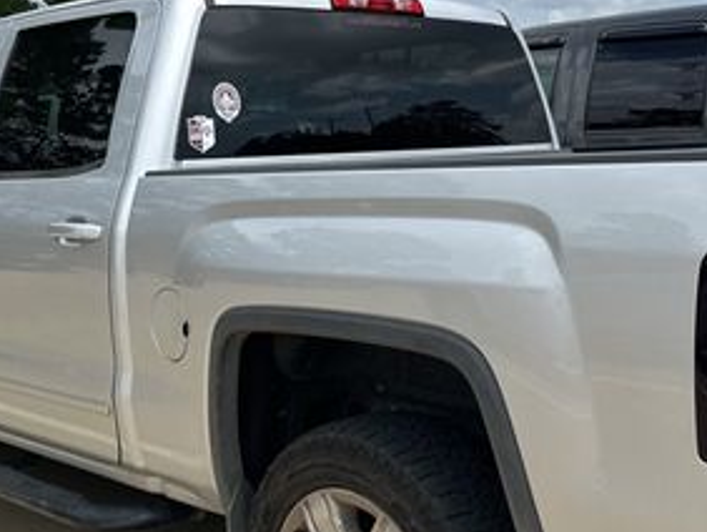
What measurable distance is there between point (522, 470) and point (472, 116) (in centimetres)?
200

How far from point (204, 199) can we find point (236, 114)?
53cm

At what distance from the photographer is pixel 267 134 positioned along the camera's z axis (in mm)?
3716

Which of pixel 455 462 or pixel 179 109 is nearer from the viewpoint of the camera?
pixel 455 462

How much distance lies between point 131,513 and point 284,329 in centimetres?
98

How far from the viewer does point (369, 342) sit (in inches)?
109

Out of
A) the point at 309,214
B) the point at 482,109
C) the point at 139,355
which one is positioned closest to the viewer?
the point at 309,214

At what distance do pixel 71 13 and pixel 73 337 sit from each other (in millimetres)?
1106

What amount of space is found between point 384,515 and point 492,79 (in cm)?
207

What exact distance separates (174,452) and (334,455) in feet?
2.46

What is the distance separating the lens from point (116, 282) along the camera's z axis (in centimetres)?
350

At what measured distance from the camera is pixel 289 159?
3325 mm

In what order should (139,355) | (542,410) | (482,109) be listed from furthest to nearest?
1. (482,109)
2. (139,355)
3. (542,410)

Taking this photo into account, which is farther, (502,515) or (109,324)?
(109,324)

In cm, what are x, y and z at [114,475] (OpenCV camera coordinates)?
(-73, 64, 376)

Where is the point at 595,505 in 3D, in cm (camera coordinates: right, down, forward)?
(47, 47, 235)

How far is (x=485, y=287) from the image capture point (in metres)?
2.50

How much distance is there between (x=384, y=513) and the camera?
8.96 feet

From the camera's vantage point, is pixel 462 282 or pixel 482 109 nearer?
pixel 462 282

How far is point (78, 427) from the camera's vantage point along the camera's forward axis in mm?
3801

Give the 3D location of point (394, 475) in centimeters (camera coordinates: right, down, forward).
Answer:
(9, 47, 270)

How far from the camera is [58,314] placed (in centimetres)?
377

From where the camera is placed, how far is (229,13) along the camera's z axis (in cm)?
368
